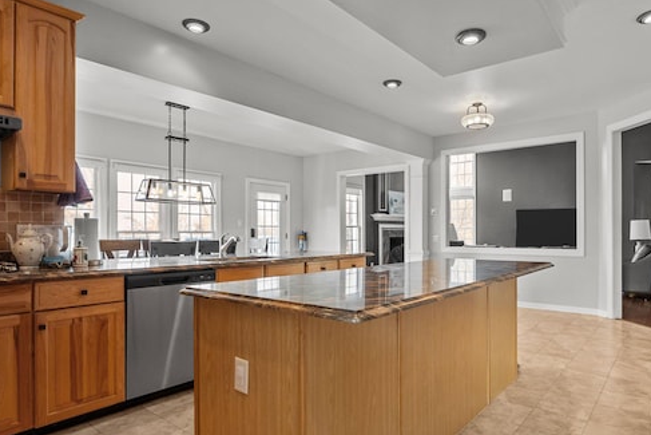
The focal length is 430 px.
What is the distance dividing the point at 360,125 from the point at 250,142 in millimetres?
2545

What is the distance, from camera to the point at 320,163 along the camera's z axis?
8076mm

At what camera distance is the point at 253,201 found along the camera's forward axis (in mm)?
7426

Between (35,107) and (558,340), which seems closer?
(35,107)

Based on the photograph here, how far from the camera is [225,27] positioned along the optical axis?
317 centimetres

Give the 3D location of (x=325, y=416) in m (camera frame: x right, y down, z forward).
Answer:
(0.00, 0.68, 1.45)

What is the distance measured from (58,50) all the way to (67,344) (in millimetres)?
1673

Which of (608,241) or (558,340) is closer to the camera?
(558,340)

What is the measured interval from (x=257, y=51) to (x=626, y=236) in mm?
7272

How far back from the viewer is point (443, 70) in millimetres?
3254

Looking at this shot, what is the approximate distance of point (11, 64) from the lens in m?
2.48

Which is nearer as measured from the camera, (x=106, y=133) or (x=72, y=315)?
(x=72, y=315)

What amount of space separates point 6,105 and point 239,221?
4.72 m

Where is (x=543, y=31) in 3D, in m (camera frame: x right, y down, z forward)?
(1.36, -1.16, 2.63)

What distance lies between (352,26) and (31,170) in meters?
2.19

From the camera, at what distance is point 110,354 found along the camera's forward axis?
2639 millimetres

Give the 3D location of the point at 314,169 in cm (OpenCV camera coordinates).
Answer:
(-18, -90, 816)

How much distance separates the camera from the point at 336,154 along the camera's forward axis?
308 inches

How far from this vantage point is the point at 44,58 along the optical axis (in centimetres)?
260

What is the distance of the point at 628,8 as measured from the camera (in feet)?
9.27

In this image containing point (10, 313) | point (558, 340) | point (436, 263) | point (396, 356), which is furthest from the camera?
point (558, 340)

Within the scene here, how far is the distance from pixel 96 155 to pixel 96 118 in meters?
0.46

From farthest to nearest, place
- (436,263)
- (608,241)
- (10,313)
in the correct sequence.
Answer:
(608,241)
(436,263)
(10,313)
